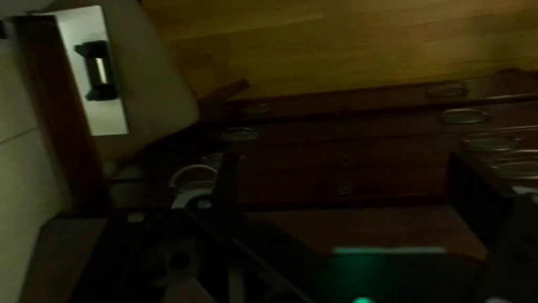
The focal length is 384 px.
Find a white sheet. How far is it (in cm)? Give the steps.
Location: (110, 119)
Edges: (69, 9), (97, 135)
Span in pixels = √((97 - 69)² + (135 - 9)²) = 129 px
Real span ≈ 30.0 cm
Distance from the camera = focal length · real span / span in pixels = 384 · 30.0 / 129 = 89.3 cm
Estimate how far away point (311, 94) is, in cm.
119.4
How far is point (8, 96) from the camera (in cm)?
107.5
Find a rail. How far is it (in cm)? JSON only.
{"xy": [62, 116], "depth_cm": 66.4}
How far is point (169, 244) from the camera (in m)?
0.111
